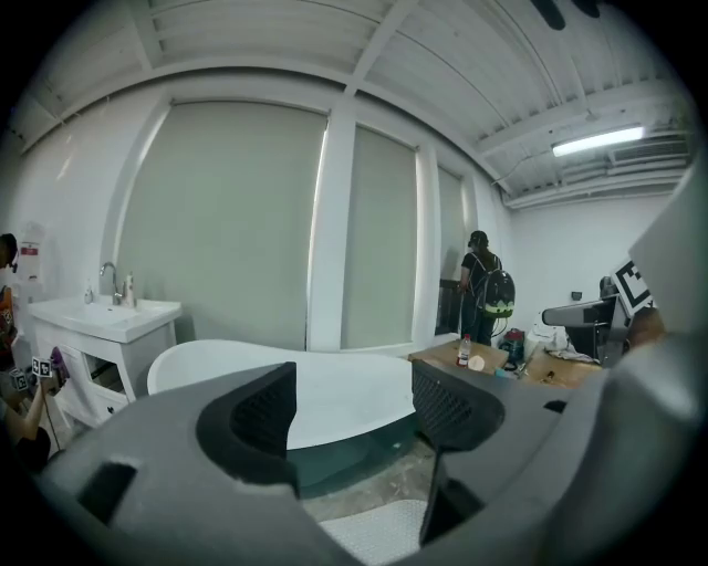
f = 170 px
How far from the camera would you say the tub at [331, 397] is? 3.0 ft
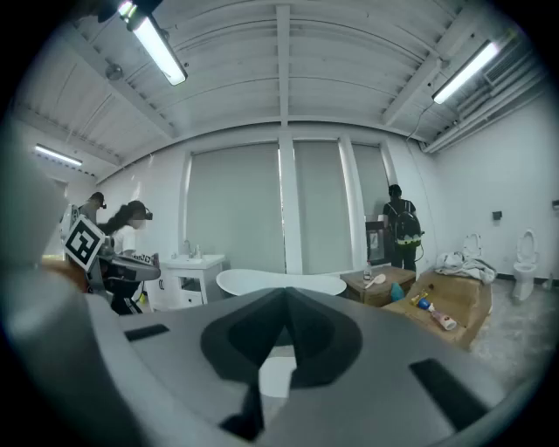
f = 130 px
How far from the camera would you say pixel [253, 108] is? 5.1 ft
